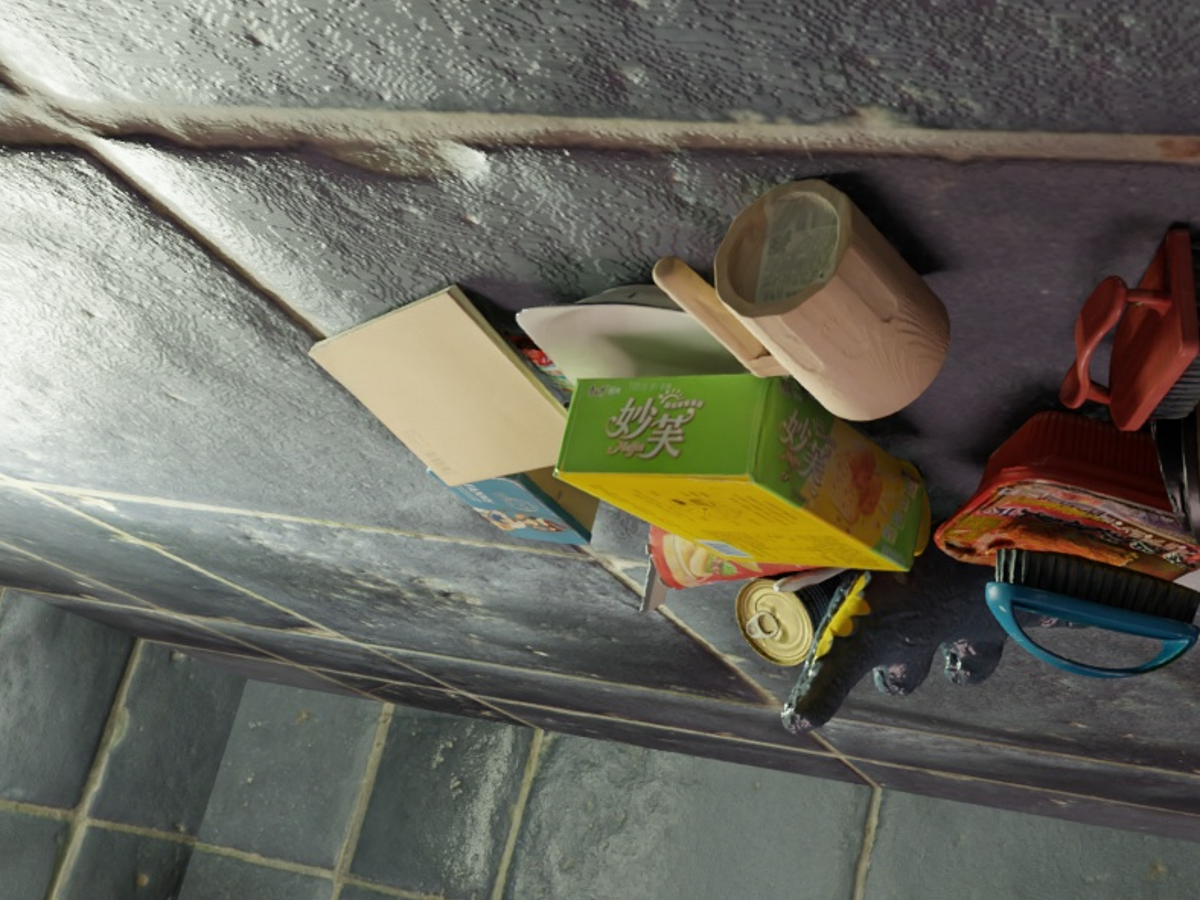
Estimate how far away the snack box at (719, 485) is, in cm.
91.2
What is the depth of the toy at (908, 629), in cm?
109.6
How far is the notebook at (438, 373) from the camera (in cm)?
98.6
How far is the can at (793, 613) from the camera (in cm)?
113.3
